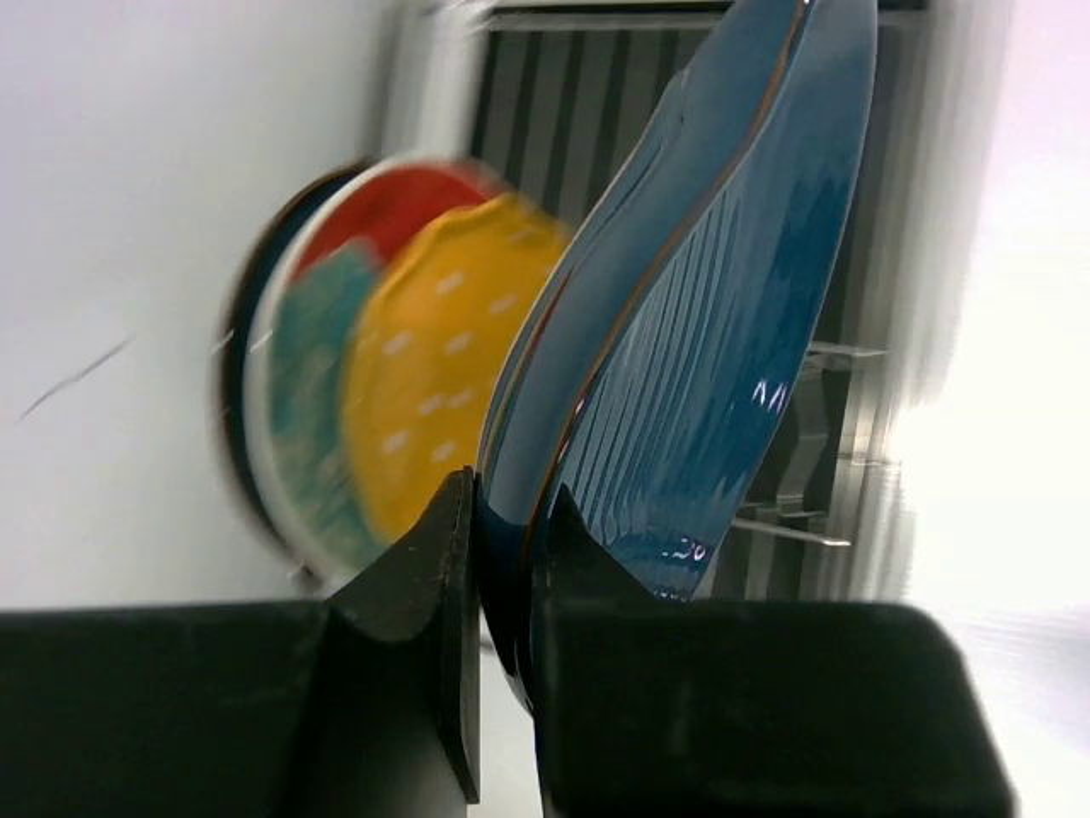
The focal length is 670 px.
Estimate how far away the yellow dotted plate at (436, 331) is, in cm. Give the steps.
Actual size ≈ 16.4 cm
Opposite edges: (364, 509), (497, 199)
Apparent size = √((497 − 364)² + (509 − 199)²) = 337 px
Depth = focal length × actual size / apparent size = 670 × 16.4 / 337 = 32.6 cm
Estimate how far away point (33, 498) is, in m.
0.390
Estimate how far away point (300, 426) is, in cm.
28.7
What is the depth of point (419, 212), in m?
0.320
